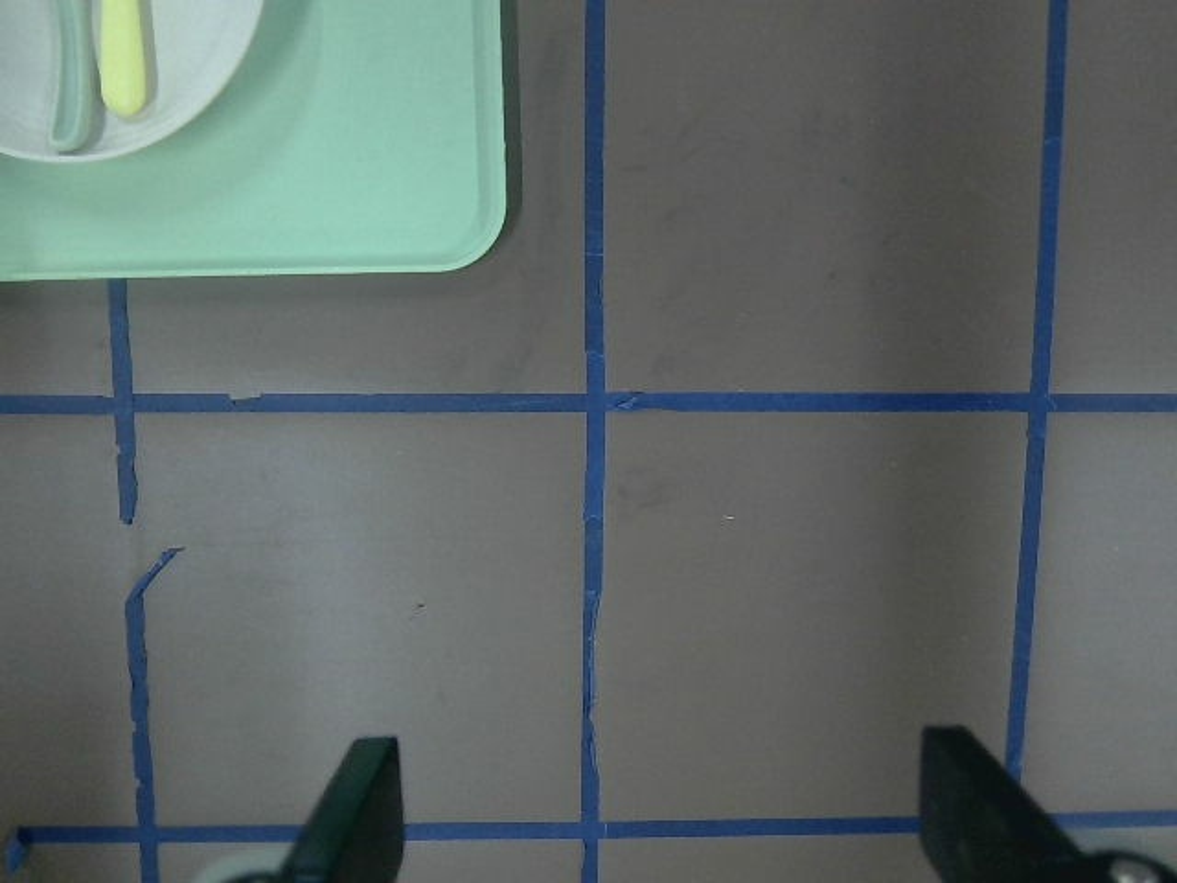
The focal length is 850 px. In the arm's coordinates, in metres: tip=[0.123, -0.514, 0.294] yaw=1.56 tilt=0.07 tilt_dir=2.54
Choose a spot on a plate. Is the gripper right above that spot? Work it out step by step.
Plate: pixel (197, 37)
Going straight down, the gripper lands at: (599, 525)
Gap right in the image ~ -0.193 m
Gap up in the image ~ 0.249 m
Image right, in the arm's axes = (cos(yaw), sin(yaw)) = (cos(1.56), sin(1.56)) = (0.011, 1.000)
Image up, in the arm's axes = (-sin(yaw), cos(yaw)) = (-1.000, 0.011)
Move = gap right * image right + gap up * image up = -0.193 * (0.011, 1.000) + 0.249 * (-1.000, 0.011) = (-0.251, -0.190) m
New position = tip + move = (0.123, -0.514) + (-0.251, -0.190) = (-0.128, -0.704) m
Length of the move = sqrt((-0.251)**2 + (-0.190)**2) = 0.315 m
Lined up (within 0.02 m)? 0.315 >= 0.02, so no
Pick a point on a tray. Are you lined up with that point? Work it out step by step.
Tray: pixel (350, 151)
Going straight down, the gripper lands at: (599, 525)
Gap right in the image ~ -0.121 m
Gap up in the image ~ 0.194 m
Image right, in the arm's axes = (cos(yaw), sin(yaw)) = (cos(1.56), sin(1.56)) = (0.011, 1.000)
Image up, in the arm's axes = (-sin(yaw), cos(yaw)) = (-1.000, 0.011)
Move = gap right * image right + gap up * image up = -0.121 * (0.011, 1.000) + 0.194 * (-1.000, 0.011) = (-0.195, -0.119) m
New position = tip + move = (0.123, -0.514) + (-0.195, -0.119) = (-0.072, -0.633) m
Length of the move = sqrt((-0.195)**2 + (-0.119)**2) = 0.228 m
Lined up (within 0.02 m)? 0.228 >= 0.02, so no
